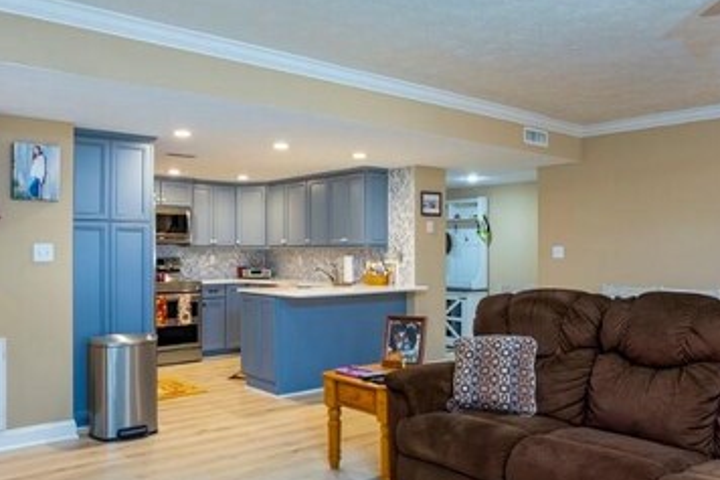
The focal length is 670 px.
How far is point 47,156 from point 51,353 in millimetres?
1387

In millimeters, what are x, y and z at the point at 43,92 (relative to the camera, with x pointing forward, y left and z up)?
(3879, 1820, 850)

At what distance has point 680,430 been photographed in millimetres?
2896

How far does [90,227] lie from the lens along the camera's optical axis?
520 cm

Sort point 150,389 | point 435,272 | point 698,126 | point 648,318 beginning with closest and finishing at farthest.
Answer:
point 648,318 → point 150,389 → point 698,126 → point 435,272

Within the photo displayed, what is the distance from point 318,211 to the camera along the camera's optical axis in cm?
798

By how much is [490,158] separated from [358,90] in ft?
7.34

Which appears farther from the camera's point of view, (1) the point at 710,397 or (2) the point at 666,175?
(2) the point at 666,175

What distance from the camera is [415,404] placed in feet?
11.4

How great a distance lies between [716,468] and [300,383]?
13.9 ft

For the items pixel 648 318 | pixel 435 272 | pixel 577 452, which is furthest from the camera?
pixel 435 272

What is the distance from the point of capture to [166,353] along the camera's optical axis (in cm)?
769

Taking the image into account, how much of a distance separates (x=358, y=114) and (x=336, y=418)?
6.88ft

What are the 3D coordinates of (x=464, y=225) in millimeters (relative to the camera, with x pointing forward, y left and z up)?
(9787, -1537, 208)

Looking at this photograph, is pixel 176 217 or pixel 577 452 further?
pixel 176 217

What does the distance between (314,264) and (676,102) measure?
4.70m

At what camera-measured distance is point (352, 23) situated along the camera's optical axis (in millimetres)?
3633

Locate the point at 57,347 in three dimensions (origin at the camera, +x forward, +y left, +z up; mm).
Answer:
(4805, 2161, -767)

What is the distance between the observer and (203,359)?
26.5ft

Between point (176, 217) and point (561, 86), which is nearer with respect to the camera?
point (561, 86)

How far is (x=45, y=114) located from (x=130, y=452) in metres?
2.34

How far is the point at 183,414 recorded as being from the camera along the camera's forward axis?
5.46 metres

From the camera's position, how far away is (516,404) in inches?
132
